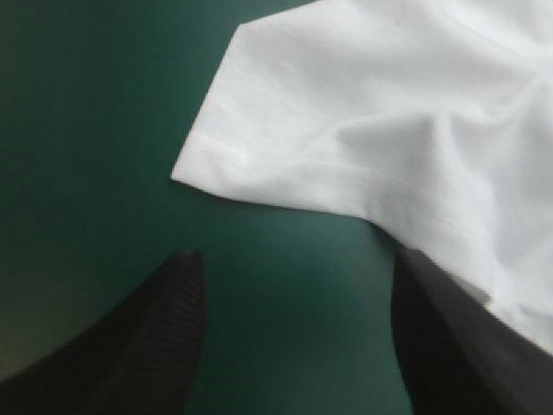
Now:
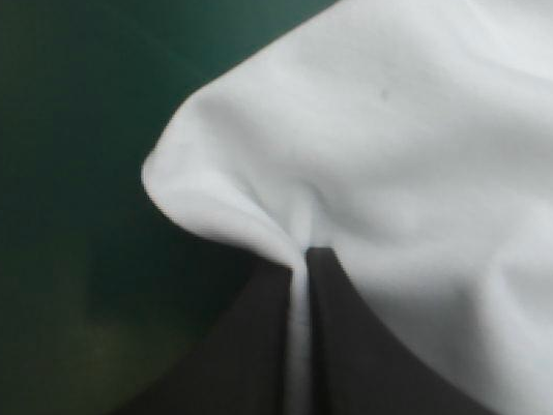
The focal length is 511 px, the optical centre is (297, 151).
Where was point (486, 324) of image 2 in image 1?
[440, 174]
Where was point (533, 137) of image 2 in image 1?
[478, 82]
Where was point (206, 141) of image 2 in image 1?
[299, 54]
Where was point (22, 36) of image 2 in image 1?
out of view
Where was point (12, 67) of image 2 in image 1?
out of view
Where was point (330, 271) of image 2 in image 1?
on the gripper
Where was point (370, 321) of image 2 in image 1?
on the gripper
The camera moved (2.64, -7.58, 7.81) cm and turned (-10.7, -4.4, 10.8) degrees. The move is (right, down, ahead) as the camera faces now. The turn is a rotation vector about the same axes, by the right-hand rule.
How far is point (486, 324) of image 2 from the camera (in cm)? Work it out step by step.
Same point in image 1: (440, 174)
Lens distortion: small
With the camera's turn undone = (440, 174) rotated by (10.7, 4.4, -10.8) degrees = (478, 46)
Parallax in y = 46 - 324 = -278 px
Pixels from centre = 46 - 151 = -105 px
Depth = (focal length * move down - pixels from centre * move ahead) / parallax = (511 * (-7.58) - (-105) * 7.81) / (-278) = (-3873.38 - (-820.05)) / (-278) = -3053.33 / (-278) = 11.0 cm
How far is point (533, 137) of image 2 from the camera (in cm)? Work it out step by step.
Same point in image 1: (478, 82)
Lens distortion: small
With the camera's turn undone = (478, 82) rotated by (10.7, 4.4, -10.8) degrees = (507, -62)
Parallax in y = -62 - 137 = -199 px
Pixels from centre = -62 - 151 = -213 px
Depth = (focal length * move down - pixels from centre * move ahead) / parallax = (511 * (-7.58) - (-213) * 7.81) / (-199) = (-3873.38 - (-1663.53)) / (-199) = -2209.85 / (-199) = 11.1 cm
